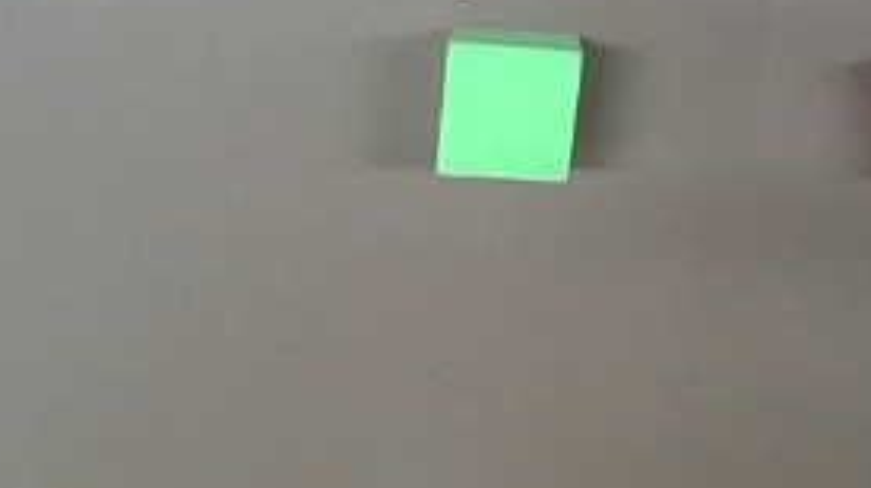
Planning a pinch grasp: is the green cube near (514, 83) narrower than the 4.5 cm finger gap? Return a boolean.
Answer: false
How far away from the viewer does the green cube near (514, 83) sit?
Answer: Its depth is about 54.6 cm.
